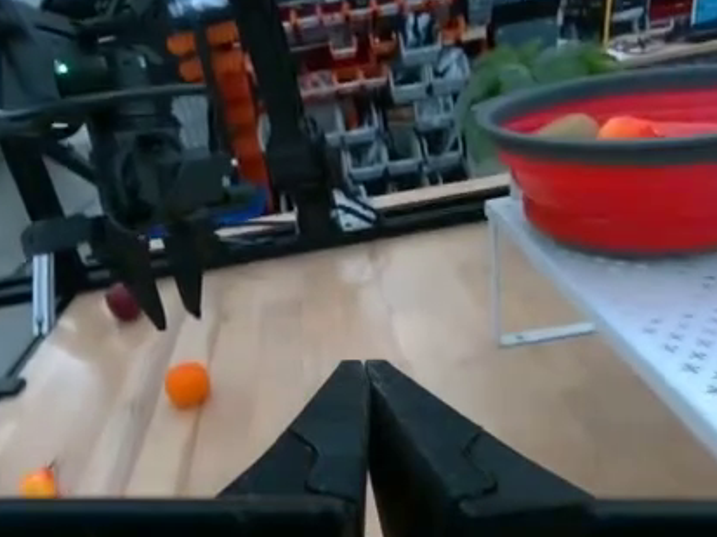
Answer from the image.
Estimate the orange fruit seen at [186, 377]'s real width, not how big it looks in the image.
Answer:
Approx. 3.9 cm.
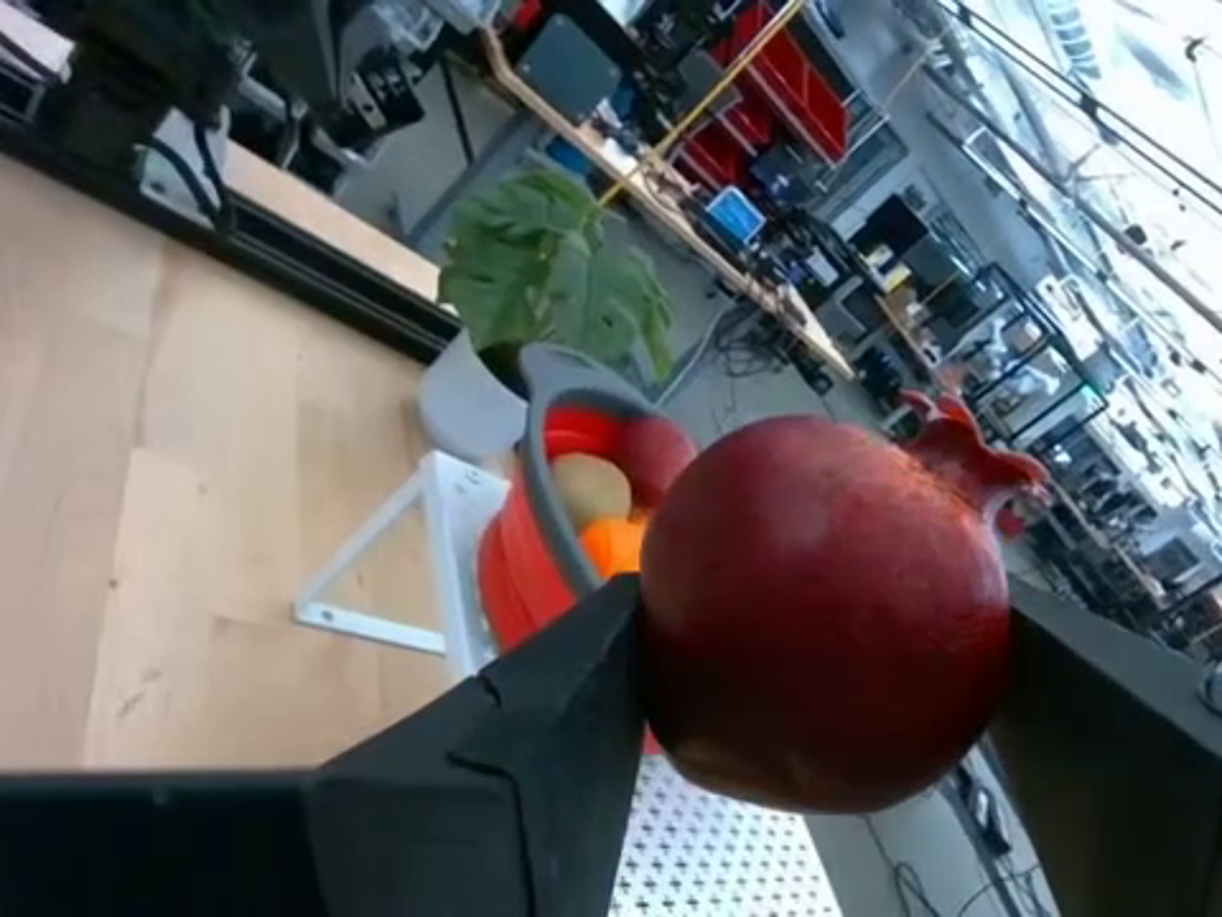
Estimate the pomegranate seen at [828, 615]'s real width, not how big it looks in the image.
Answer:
Approx. 4.1 cm.
